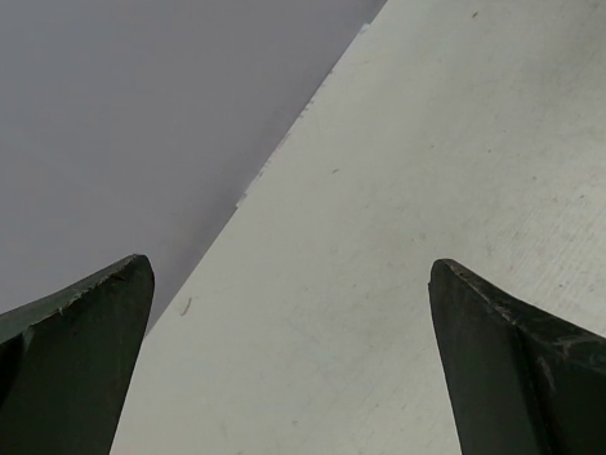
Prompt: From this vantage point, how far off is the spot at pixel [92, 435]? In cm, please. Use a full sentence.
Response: From the viewpoint of this photo, the spot at pixel [92, 435] is 11.2 centimeters away.

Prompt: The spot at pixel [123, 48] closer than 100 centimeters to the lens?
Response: yes

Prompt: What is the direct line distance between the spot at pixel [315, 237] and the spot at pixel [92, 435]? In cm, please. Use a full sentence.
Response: The Euclidean distance from the spot at pixel [315, 237] to the spot at pixel [92, 435] measures 39.2 centimeters.

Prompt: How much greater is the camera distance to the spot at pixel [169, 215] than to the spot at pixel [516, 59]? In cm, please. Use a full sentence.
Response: The extra depth of the spot at pixel [169, 215] over the spot at pixel [516, 59] is 29.7 centimeters.

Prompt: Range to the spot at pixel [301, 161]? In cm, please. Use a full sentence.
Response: The spot at pixel [301, 161] lies at roughly 61.7 centimeters from the camera.

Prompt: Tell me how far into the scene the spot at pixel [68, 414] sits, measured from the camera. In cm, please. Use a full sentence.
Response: From where the picture was taken, the spot at pixel [68, 414] is about 10.1 centimeters away.

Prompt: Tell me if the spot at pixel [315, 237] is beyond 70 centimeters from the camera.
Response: no

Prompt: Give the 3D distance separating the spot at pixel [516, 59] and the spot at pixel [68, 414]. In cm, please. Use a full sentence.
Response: The Euclidean distance from the spot at pixel [516, 59] to the spot at pixel [68, 414] measures 41.2 centimeters.

